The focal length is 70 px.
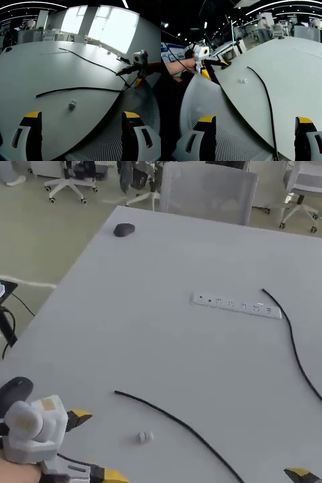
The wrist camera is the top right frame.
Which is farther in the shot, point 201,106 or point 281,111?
point 201,106

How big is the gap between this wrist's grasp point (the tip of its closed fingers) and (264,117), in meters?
0.085

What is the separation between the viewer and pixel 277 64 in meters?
0.345

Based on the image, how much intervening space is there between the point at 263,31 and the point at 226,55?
2224 millimetres

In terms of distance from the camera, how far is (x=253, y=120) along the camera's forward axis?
189 millimetres

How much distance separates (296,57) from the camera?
32.6cm

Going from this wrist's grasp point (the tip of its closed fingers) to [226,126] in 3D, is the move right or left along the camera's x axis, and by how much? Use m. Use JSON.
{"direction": "left", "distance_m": 0.075}

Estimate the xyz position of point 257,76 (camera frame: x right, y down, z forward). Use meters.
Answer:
(0.076, -0.022, 0.342)

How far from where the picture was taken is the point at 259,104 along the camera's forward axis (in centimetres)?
22.2

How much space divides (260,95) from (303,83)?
0.599ft

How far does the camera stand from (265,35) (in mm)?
2918

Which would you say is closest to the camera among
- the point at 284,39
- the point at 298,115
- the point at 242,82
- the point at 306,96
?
the point at 298,115

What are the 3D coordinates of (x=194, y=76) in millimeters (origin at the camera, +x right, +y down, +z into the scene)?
(-236, -25, 298)

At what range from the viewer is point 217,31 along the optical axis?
3.910 metres

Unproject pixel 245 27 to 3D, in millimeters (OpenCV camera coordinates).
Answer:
(136, -4196, 4498)

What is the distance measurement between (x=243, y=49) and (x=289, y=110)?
7.115ft

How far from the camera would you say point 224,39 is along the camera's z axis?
2.676 feet

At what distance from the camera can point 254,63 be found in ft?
1.463

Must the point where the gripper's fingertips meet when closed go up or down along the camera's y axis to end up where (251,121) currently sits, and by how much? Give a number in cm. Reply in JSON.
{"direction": "down", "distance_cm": 5.9}

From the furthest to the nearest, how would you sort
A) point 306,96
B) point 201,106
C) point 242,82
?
point 242,82 → point 201,106 → point 306,96

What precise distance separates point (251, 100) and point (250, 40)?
5.125 meters

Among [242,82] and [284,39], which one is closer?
[242,82]

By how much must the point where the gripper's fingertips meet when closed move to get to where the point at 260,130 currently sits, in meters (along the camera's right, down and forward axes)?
(0.022, 0.072, 0.037)

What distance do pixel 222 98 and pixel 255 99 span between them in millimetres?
160

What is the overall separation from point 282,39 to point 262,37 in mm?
2995

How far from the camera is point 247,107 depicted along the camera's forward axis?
23.3cm

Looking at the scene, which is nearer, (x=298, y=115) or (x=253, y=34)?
(x=298, y=115)
